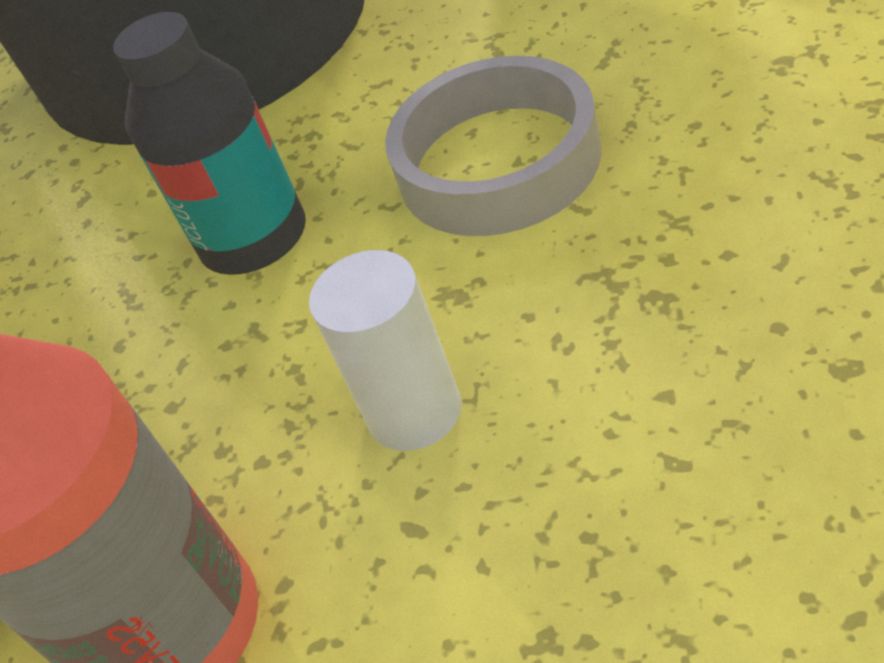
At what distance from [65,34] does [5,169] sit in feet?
0.33

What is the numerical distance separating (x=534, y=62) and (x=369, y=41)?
12.3cm

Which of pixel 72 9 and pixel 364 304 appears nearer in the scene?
pixel 364 304

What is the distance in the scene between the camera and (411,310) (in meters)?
0.36

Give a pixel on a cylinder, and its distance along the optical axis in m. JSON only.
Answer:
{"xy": [387, 349], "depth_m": 0.359}

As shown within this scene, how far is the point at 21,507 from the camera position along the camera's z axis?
0.904 feet

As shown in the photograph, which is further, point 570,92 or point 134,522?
point 570,92

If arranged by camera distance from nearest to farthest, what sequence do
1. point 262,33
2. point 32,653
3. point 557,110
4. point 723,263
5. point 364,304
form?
point 364,304 < point 32,653 < point 723,263 < point 557,110 < point 262,33

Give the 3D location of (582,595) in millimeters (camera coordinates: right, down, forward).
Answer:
(44, 82, 346)

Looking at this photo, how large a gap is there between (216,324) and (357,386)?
0.12 m

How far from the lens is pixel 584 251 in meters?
0.44

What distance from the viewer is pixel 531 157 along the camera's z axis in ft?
1.61

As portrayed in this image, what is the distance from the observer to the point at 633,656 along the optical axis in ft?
1.08

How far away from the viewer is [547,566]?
35.6 cm

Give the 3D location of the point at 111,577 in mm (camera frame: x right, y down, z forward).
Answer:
(-90, 67, 304)

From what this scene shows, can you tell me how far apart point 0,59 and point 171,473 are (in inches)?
17.36

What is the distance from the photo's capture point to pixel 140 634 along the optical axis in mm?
323

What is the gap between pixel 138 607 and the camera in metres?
0.32
